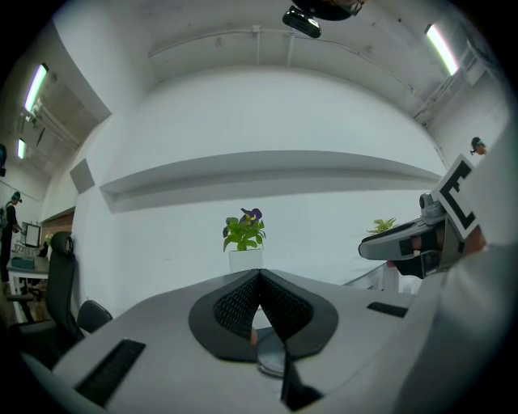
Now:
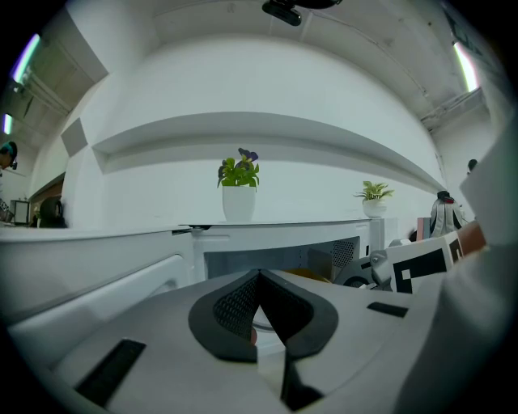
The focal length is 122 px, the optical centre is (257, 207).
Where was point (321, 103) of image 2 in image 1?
[318, 130]
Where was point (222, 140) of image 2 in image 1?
[226, 180]
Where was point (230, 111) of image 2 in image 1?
[229, 153]
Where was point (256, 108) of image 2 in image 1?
[255, 147]
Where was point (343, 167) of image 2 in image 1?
[349, 190]
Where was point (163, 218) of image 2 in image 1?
[173, 261]
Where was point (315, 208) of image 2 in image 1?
[325, 238]
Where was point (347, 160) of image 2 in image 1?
[352, 181]
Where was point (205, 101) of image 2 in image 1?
[204, 144]
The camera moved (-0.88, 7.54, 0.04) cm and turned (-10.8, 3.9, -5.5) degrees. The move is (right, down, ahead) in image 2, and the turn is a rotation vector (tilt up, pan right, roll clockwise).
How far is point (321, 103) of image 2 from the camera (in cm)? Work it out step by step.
In image 1: (318, 130)
Lens distortion: too large to triangulate
Estimated depth ~ 51.1 cm
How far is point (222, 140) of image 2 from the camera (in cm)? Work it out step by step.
In image 1: (226, 180)
Lens distortion: too large to triangulate
Estimated depth ~ 59.6 cm
